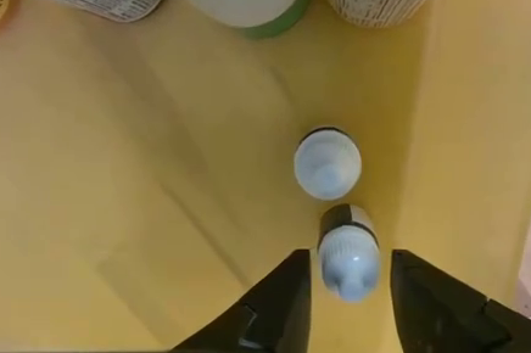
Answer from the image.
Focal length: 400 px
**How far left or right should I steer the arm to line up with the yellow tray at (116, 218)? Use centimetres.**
Probably 8.6 cm to the left.

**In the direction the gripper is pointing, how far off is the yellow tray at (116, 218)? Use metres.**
0.038 m or so.

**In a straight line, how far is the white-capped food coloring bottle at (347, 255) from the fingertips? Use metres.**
My estimate: 0.010 m.

